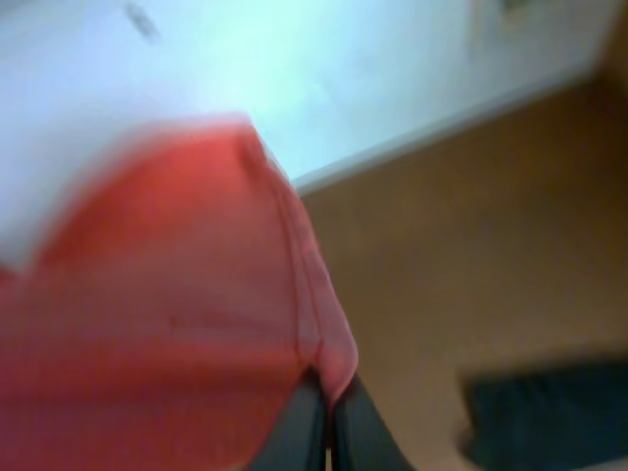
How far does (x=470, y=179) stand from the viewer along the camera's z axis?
616 mm

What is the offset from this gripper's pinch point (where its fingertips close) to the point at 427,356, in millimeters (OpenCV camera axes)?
(139, 117, 431)

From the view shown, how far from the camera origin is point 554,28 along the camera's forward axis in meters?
0.56

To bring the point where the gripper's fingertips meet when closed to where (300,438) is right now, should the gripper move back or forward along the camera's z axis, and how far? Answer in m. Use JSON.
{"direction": "back", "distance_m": 0.033}

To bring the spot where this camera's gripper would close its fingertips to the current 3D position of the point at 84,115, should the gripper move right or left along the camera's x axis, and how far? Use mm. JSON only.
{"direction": "left", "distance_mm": 253}

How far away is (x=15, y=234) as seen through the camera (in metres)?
0.60

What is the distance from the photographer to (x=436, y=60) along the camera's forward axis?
1.806 ft

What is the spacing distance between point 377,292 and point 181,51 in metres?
0.37

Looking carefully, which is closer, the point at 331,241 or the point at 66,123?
the point at 66,123

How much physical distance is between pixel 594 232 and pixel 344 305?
34.3 centimetres

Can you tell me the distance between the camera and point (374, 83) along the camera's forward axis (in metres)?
0.55

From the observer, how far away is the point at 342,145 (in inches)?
25.54

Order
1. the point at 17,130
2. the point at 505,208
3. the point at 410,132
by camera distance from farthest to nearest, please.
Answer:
1. the point at 410,132
2. the point at 505,208
3. the point at 17,130

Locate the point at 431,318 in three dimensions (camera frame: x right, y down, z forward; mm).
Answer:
(152, 107, 545)

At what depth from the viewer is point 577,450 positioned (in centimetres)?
43.8

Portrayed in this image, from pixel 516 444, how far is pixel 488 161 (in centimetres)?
37.9

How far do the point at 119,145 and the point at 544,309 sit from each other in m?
0.56

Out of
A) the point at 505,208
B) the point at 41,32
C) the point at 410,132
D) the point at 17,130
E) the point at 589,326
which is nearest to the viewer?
the point at 41,32

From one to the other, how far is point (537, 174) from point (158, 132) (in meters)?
0.51

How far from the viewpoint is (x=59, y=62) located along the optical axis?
0.41 meters

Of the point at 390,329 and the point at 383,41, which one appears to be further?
the point at 390,329

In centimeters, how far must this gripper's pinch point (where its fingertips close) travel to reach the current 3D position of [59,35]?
43.5

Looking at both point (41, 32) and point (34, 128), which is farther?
point (34, 128)

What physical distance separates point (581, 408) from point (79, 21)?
637 millimetres

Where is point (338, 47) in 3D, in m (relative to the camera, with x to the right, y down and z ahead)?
(0.028, -0.218, 0.490)

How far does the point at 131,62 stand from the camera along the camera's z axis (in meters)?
0.43

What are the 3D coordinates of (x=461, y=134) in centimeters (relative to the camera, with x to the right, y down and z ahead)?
(23.0, -15.8, 65.2)
